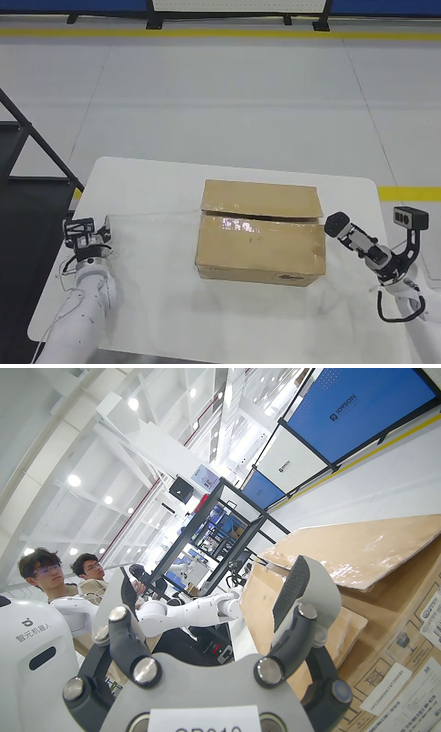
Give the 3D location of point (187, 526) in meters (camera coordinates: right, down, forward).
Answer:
(-0.164, -0.142, 0.985)

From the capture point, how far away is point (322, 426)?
2006 millimetres

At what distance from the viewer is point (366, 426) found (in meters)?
1.692

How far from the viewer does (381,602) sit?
15.6 cm

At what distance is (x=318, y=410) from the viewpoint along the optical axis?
186.4 cm

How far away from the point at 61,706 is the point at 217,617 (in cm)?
47.2

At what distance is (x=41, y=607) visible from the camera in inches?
15.11

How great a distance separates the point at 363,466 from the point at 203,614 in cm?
242.5

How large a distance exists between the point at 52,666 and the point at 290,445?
3.264 meters

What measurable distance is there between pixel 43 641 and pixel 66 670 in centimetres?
8.8

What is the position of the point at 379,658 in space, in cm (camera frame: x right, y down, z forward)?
(14.2, 9.1, 13.2)

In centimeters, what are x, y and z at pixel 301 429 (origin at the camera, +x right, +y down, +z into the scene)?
(121.4, -172.5, 221.2)

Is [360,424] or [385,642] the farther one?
[360,424]

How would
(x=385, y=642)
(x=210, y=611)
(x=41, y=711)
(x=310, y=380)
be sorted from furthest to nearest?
(x=310, y=380), (x=210, y=611), (x=41, y=711), (x=385, y=642)

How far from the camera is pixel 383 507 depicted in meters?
1.217

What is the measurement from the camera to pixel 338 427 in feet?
6.210

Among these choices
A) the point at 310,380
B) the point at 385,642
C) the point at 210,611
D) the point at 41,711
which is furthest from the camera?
the point at 310,380

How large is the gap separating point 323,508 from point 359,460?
777mm

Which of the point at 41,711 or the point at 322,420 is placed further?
the point at 322,420

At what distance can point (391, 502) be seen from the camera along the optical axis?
1.167 metres

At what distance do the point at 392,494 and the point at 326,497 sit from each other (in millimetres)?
960

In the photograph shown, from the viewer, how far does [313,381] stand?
5.343ft
